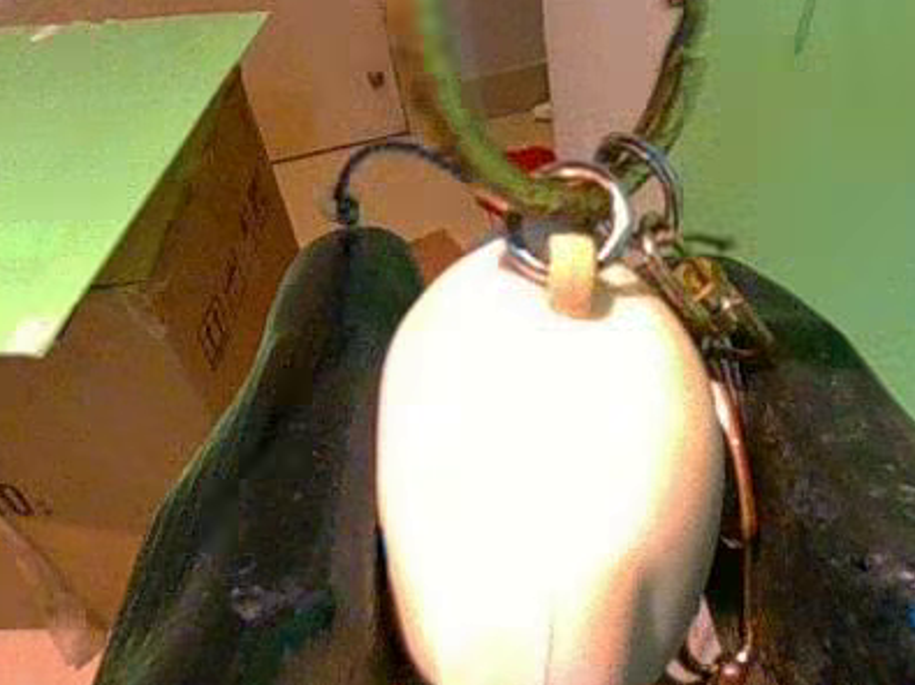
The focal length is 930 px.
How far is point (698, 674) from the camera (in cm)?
7.3
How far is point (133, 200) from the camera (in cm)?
64.1
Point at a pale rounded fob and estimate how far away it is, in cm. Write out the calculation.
Position in the image: (550, 445)
Edge pixels: (381, 509), (719, 509)
Span in pixels = 719 − 381 = 338 px
Actual span ≈ 2.4 cm
Depth = focal length × actual span ÷ span in pixels = 930 × 2.4 ÷ 338 = 6.6 cm
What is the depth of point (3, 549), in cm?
78.6
